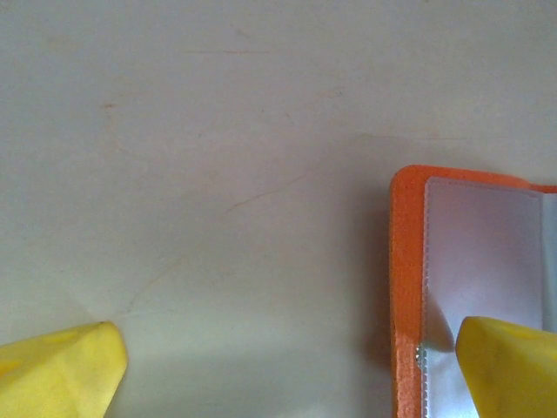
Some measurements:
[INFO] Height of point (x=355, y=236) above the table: 0 mm
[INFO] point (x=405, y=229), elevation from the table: 15 mm
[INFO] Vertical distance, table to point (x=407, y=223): 15 mm
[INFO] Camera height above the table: 103 mm
